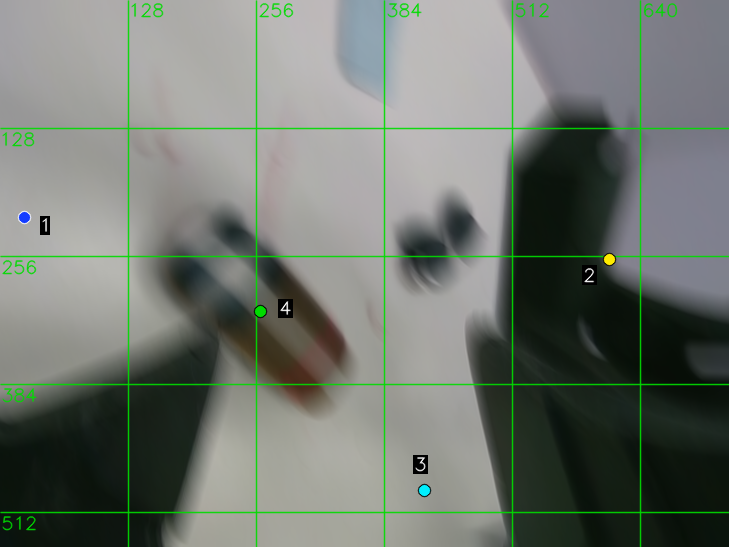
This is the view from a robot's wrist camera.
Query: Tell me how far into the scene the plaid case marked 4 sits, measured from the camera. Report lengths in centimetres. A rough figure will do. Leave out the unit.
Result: 27
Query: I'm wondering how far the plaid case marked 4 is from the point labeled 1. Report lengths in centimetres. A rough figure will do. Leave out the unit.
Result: 13
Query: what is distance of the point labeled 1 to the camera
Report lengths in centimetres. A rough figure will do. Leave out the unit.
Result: 21
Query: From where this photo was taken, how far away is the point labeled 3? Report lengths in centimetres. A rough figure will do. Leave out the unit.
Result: 49
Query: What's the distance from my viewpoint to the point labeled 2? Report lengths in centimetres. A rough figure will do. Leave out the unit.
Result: 87
